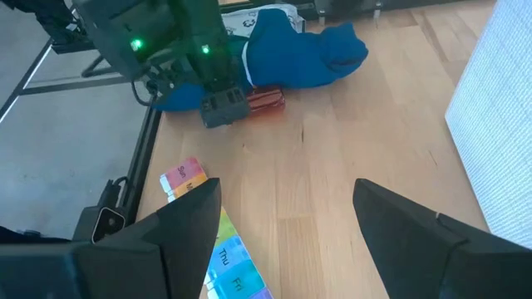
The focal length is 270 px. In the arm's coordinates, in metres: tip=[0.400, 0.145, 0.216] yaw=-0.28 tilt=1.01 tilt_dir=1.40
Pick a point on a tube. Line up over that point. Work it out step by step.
Tube: at (266, 100)
Where the gripper would land: (309, 289)
Error right in the image ≈ -0.040 m
Error up in the image ≈ 0.256 m
Image right, in the arm's axes = (cos(yaw), sin(yaw)) = (cos(-0.28), sin(-0.28)) = (0.961, -0.276)
Image up, in the arm's axes = (-sin(yaw), cos(yaw)) = (0.276, 0.961)
Move = error right × image right + error up × image up = -0.040 × (0.961, -0.276) + 0.256 × (0.276, 0.961) = (0.032, 0.257) m
Goal = tip + move = (0.400, 0.145) + (0.032, 0.257) = (0.432, 0.402) m
Length of the move = √(0.032² + 0.257²) = 0.259 m
Lined up to begin with (within 0.02 m)? 0.259 ≥ 0.02, so no
